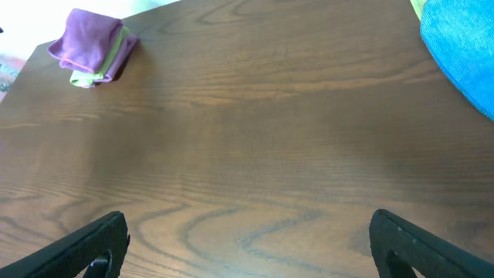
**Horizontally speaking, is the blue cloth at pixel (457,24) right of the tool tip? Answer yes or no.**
Yes

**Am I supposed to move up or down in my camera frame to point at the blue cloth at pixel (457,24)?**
Up

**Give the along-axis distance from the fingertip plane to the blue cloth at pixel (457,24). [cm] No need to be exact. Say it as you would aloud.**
Thirty centimetres

